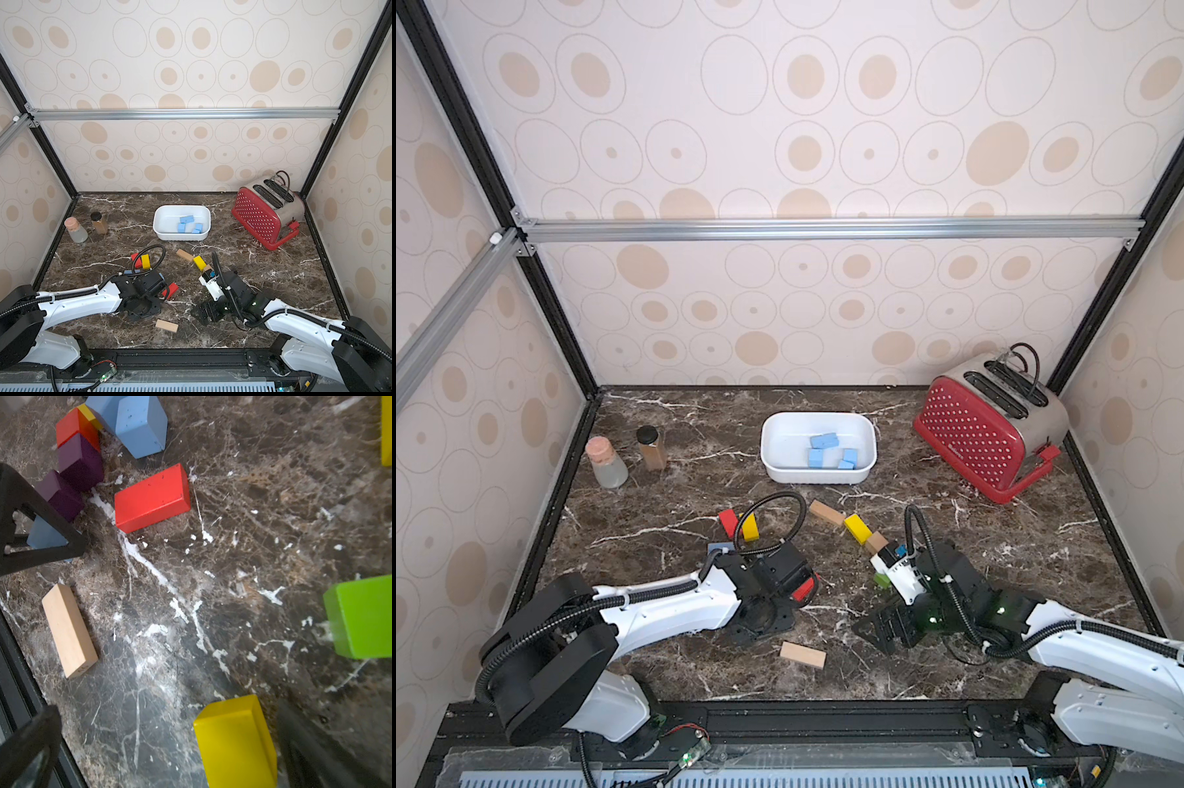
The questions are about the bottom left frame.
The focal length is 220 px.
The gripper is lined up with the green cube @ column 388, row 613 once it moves 8.5 cm to the right and 4.2 cm up.
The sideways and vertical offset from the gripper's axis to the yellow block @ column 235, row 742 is 3.1 cm to the right and 1.5 cm down.
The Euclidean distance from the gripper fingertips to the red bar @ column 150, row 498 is 13.7 cm.
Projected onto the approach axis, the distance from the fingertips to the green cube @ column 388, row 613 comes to 1.1 cm.
